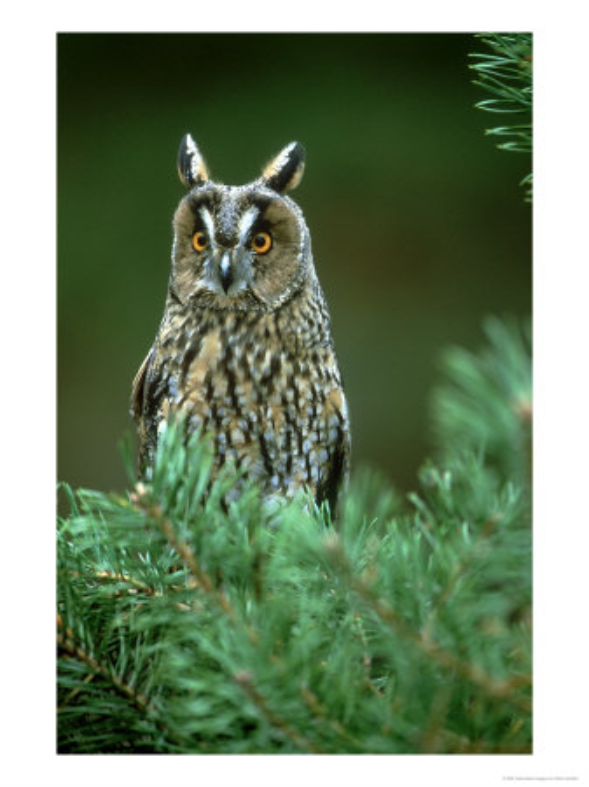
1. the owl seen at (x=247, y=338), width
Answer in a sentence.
Edge to edge, the owl seen at (x=247, y=338) spans 5.2 inches.
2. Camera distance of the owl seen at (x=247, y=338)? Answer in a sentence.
In camera coordinates, the owl seen at (x=247, y=338) has a depth of 38.0 inches.
